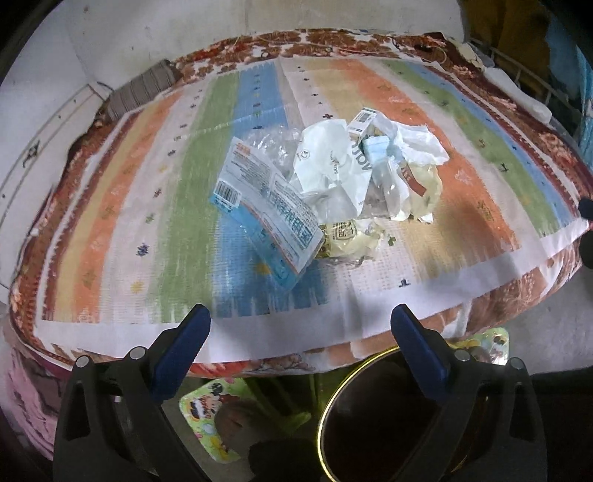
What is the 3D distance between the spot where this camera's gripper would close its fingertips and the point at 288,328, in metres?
0.103

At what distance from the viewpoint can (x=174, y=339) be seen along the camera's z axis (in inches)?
3.01

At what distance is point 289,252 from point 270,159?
0.101 metres

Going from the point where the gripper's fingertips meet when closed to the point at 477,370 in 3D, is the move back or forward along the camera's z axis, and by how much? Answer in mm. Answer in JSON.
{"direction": "back", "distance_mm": 78}

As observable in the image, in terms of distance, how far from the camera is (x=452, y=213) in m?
0.264

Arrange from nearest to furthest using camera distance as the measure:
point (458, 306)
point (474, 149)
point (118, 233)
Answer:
point (458, 306)
point (118, 233)
point (474, 149)

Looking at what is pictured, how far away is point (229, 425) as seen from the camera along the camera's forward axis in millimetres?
359

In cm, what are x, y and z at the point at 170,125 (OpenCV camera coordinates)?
(-34.5, -31.9, 47.3)

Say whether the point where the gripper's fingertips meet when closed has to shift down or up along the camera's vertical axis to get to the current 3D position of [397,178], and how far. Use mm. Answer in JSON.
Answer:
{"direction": "up", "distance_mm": 108}

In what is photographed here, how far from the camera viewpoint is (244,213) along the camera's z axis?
0.921 ft

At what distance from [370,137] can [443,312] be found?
23.4cm

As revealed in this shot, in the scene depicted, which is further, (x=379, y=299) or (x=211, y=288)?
(x=211, y=288)

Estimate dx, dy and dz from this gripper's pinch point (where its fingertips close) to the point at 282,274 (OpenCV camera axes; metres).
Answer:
(-0.019, -0.004, 0.107)

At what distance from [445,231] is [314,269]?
17.9cm

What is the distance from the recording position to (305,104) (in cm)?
42.7

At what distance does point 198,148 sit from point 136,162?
183mm

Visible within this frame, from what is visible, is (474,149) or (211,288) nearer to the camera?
(211,288)

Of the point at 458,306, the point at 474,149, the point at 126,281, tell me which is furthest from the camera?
the point at 474,149

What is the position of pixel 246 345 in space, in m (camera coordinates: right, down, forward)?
(-0.055, 0.103, 0.214)

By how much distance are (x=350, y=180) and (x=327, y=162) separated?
0.030 meters

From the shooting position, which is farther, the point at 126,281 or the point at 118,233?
the point at 118,233

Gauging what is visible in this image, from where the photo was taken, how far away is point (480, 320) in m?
0.236

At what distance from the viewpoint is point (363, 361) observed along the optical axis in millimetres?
243

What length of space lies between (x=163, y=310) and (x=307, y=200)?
21.6 cm

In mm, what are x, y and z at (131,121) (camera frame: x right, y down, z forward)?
(-624, -455, 572)

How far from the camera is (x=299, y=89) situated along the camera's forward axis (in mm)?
474

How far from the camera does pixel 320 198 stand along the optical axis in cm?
23.1
